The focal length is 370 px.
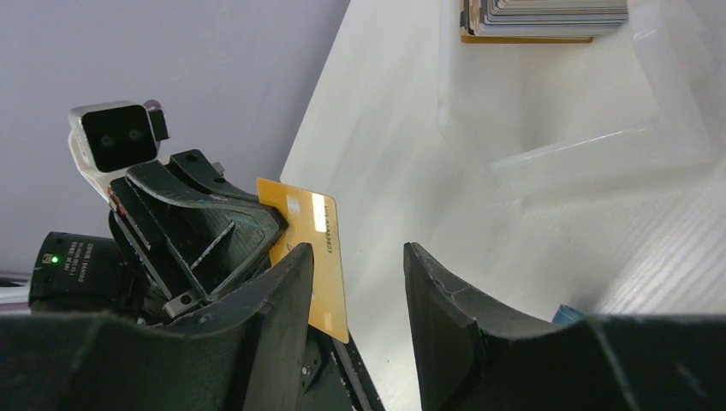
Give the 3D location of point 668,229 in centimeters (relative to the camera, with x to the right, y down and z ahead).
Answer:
(16.0, 1.2, 19.2)

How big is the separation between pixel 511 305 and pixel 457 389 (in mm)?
219

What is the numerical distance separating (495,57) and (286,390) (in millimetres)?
258

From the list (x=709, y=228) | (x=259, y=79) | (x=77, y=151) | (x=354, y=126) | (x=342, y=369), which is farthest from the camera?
(x=259, y=79)

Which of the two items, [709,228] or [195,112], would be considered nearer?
[709,228]

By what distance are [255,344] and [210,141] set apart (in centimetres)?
65.8

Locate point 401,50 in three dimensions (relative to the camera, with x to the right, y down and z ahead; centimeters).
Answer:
(4.8, -18.5, 43.8)

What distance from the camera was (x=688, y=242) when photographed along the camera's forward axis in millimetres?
184

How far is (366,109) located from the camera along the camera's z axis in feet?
1.58

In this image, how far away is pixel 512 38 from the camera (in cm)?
24.3

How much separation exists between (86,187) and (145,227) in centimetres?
51.2

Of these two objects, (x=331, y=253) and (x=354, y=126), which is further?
(x=354, y=126)

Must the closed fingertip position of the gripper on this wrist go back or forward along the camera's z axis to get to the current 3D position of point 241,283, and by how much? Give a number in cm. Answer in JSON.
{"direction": "forward", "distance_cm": 6.8}

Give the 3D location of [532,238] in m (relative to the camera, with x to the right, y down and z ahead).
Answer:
(0.118, 0.022, 0.254)

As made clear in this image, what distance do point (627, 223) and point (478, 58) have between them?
13.9cm

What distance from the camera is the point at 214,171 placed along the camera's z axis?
0.823ft

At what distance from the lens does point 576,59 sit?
25.1 cm

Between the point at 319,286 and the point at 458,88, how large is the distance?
15.4 centimetres

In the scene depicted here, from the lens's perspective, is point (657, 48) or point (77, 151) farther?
point (77, 151)

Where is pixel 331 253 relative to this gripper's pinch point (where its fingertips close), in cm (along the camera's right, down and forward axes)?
(-1.2, 0.5, 2.3)

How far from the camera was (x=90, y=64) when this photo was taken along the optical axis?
1.749 ft

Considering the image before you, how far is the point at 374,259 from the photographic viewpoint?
404 millimetres

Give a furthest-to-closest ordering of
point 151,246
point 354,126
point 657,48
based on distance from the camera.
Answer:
point 354,126
point 151,246
point 657,48

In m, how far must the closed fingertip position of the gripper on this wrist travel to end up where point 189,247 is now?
0.13

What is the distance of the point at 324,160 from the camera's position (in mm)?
561

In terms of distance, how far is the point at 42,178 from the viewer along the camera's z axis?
0.59 metres

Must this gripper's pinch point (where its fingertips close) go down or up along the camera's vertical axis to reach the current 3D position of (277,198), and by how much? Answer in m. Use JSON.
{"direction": "up", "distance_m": 0.021}
